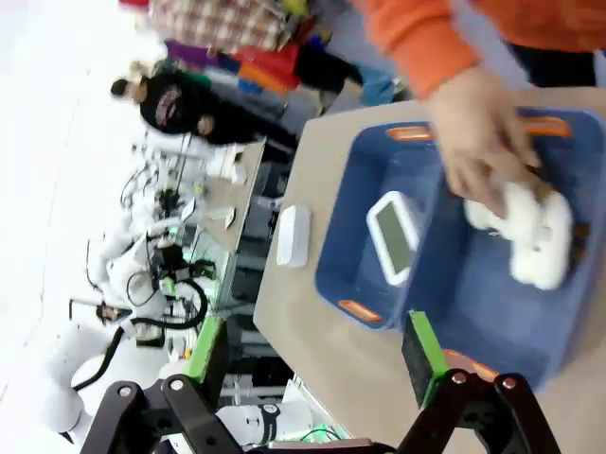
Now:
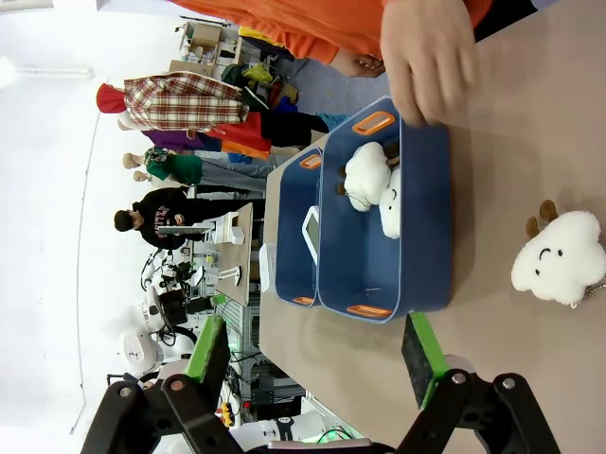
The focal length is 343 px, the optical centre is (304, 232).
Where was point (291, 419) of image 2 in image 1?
[277, 408]
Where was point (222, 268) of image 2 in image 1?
[212, 204]
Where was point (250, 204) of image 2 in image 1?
[261, 144]
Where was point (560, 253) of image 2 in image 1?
out of view
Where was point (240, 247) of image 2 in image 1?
[239, 187]
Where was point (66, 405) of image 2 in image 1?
[23, 315]
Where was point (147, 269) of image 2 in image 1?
[129, 185]
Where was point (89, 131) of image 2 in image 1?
[99, 33]
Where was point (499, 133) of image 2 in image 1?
out of view
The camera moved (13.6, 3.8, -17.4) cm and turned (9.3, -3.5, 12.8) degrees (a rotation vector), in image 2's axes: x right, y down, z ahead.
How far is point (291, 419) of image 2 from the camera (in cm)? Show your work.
Match in image 1: (277, 408)
Lens distortion: too large to triangulate
Depth ≈ 91.9 cm
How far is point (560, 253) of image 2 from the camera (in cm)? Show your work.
Match in image 1: out of view, so can't triangulate
Depth ≈ 22.9 cm
